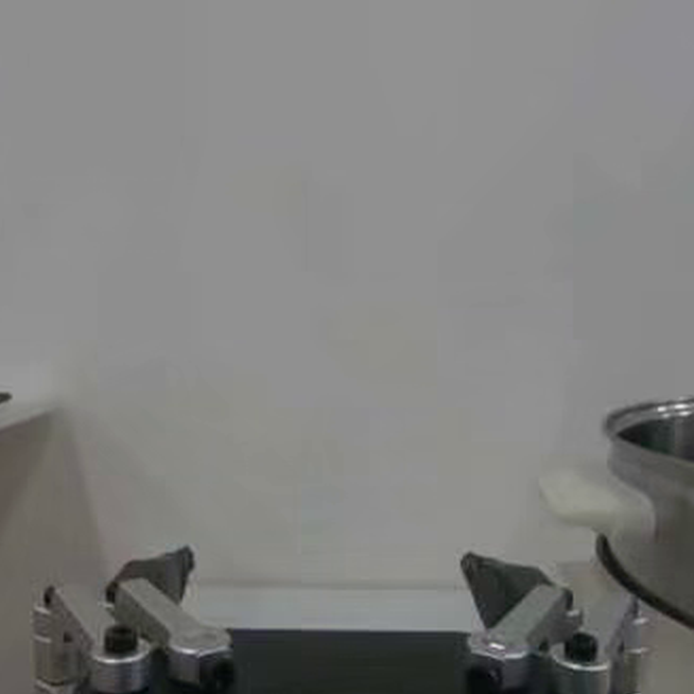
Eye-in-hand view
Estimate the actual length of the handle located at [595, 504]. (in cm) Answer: 6.2 centimeters
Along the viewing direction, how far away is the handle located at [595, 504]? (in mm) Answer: 350 millimeters
